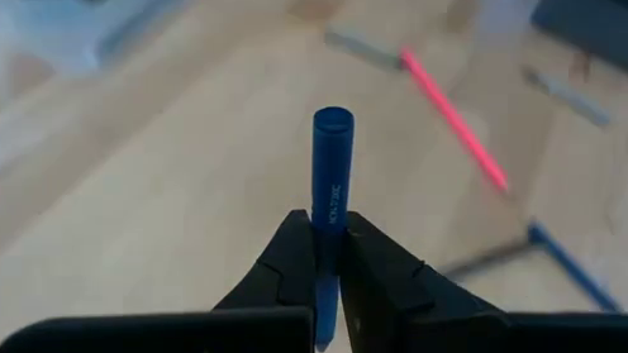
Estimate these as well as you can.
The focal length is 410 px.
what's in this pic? A black gripper holding a blue stick-shaped item above a wooden surface with some blurry, thin objects scattered on it.
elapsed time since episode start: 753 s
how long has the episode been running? It has been running for 753 s.
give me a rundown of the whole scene A black gripper is holding a blue marker or crayon-like stick upright over a light wooden surface. Behind it, out of focus, are a bright pink stick, a blue stick and a few grey or dark items. Part of something pale blue shows at the top left, and something dark is at the top right.
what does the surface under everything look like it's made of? It looks like pale wood.
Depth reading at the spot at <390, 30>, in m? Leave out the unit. 0.420
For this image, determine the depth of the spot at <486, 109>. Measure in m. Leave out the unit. 0.383
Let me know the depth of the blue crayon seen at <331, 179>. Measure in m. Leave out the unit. 0.086
